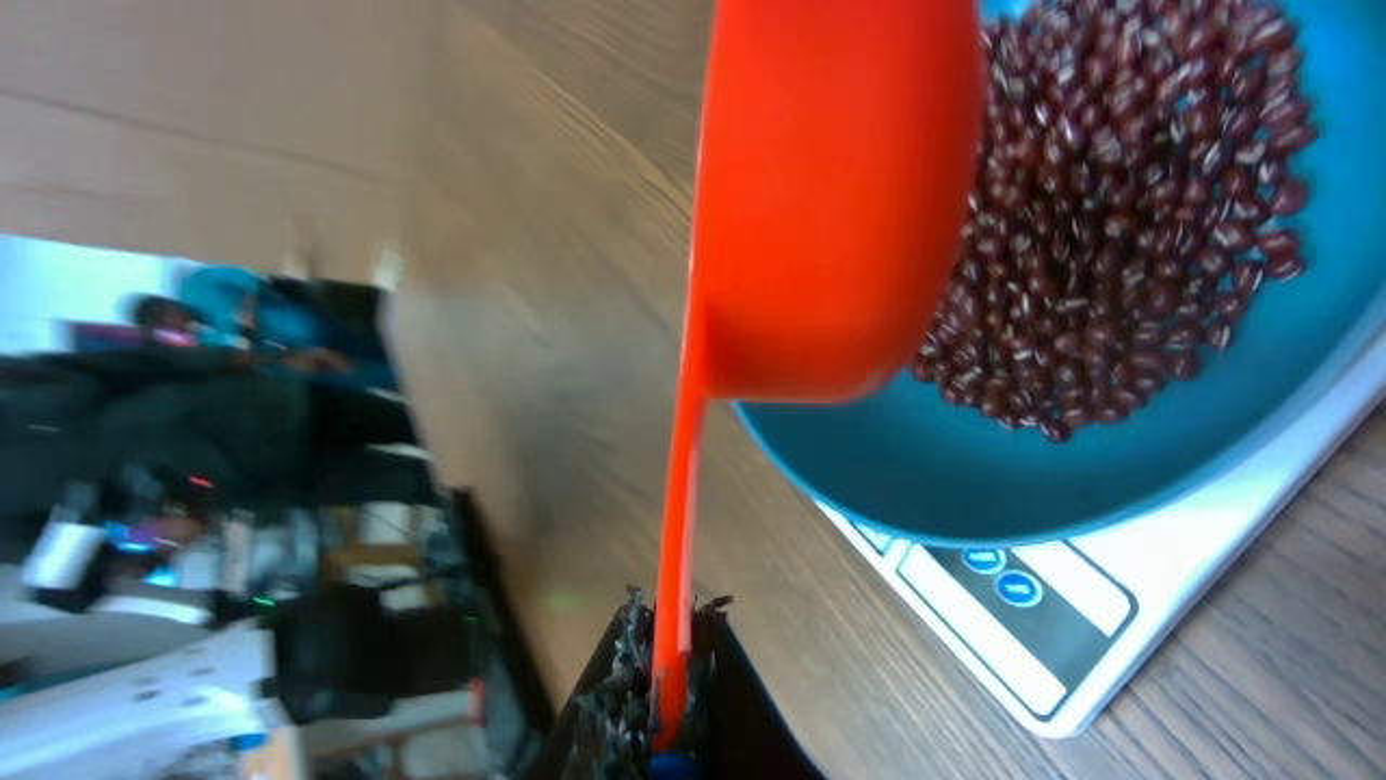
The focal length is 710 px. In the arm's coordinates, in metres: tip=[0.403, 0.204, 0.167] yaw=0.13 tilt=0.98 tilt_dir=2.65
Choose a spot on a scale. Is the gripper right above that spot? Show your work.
Scale: pixel (1051, 614)
Where the gripper would land: (1121, 544)
Gap right in the picture ≈ -0.021 m
Gap up in the picture ≈ -0.023 m
Picture right, in the arm's axes = (cos(yaw), sin(yaw)) = (cos(0.13), sin(0.13)) = (0.992, 0.130)
Picture up, in the arm's axes = (-sin(yaw), cos(yaw)) = (-0.130, 0.992)
Move = gap right × picture right + gap up × picture up = -0.021 × (0.992, 0.130) + (-0.023) × (-0.130, 0.992) = (-0.018, -0.026) m
Goal = tip + move = (0.403, 0.204) + (-0.018, -0.026) = (0.385, 0.178) m
Distance to move = √((-0.018)² + (-0.026)²) = 0.032 m
Lined up (within 0.02 m)? 0.032 ≥ 0.02, so no
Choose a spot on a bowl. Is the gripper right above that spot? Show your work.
Bowl: pixel (949, 479)
Where the gripper would land: (1121, 544)
Gap right in the picture ≈ -0.022 m
Gap up in the picture ≈ 0.018 m
Picture right, in the arm's axes = (cos(yaw), sin(yaw)) = (cos(0.13), sin(0.13)) = (0.992, 0.130)
Picture up, in the arm's axes = (-sin(yaw), cos(yaw)) = (-0.130, 0.992)
Move = gap right × picture right + gap up × picture up = -0.022 × (0.992, 0.130) + 0.018 × (-0.130, 0.992) = (-0.024, 0.015) m
Goal = tip + move = (0.403, 0.204) + (-0.024, 0.015) = (0.379, 0.219) m
Distance to move = √((-0.024)² + 0.015²) = 0.028 m
Lined up (within 0.02 m)? 0.028 ≥ 0.02, so no
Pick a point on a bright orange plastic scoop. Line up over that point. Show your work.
Bright orange plastic scoop: pixel (845, 79)
Where the gripper would land: (1121, 544)
Gap right in the picture ≈ 0.022 m (measured in the arm's xy plane; from this camera angle, the point appears left of the landing spot)
Gap up in the picture ≈ 0.074 m
Picture right, in the arm's axes = (cos(yaw), sin(yaw)) = (cos(0.13), sin(0.13)) = (0.992, 0.130)
Picture up, in the arm's axes = (-sin(yaw), cos(yaw)) = (-0.130, 0.992)
Move = gap right × picture right + gap up × picture up = 0.022 × (0.992, 0.130) + 0.074 × (-0.130, 0.992) = (0.012, 0.076) m
Goal = tip + move = (0.403, 0.204) + (0.012, 0.076) = (0.415, 0.280) m
Distance to move = √(0.012² + 0.076²) = 0.077 m
Lined up before the move (within 0.02 m)? 0.077 ≥ 0.02, so no
